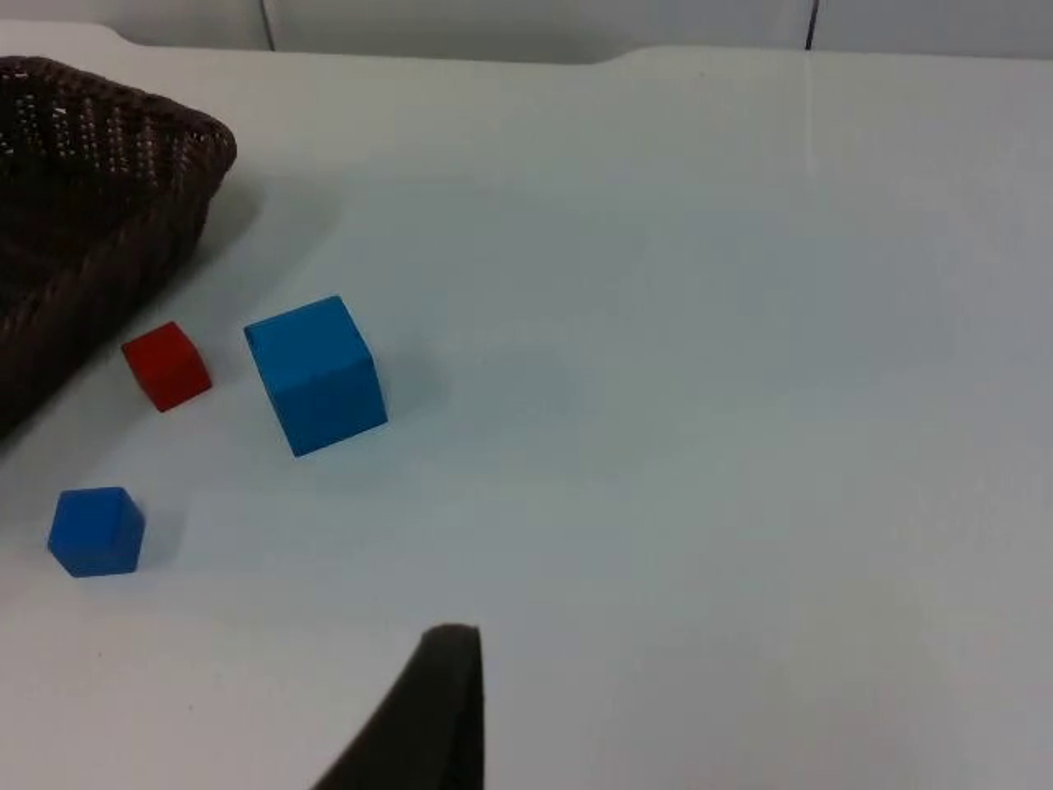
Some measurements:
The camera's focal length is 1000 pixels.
Exceeds 50 mm in width: the small red block at (162, 357)? (Y/N) -> N
The big blue block at (313, 357): how wide (millimeters)? -> It measures about 49 mm.
what is distance between the small blue cube at (96, 527) and the small red block at (162, 357)
[millimeters] -> Around 101 mm, point to point.
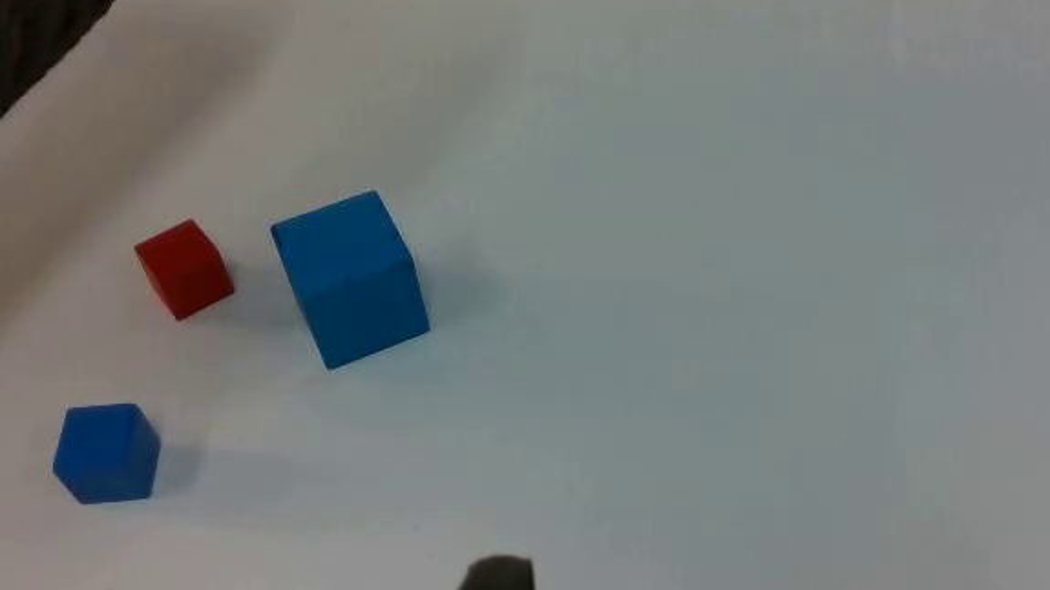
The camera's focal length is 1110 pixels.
what is distance between the big blue block at (347, 260) and the small blue cube at (106, 448)
[millimeters] -> Around 119 mm, point to point.
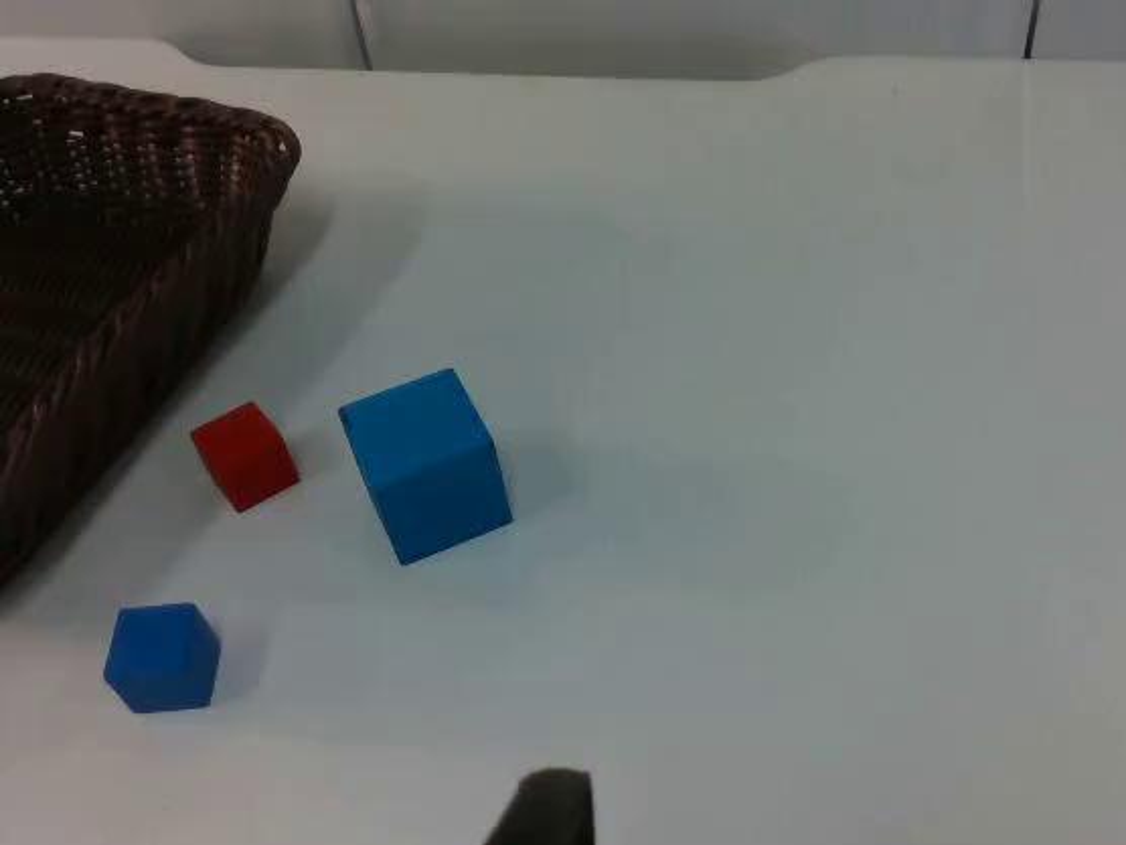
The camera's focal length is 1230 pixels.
what is distance between the red block at (239, 444) and the small blue block at (165, 653)
[millimeters] -> Around 103 mm, point to point.
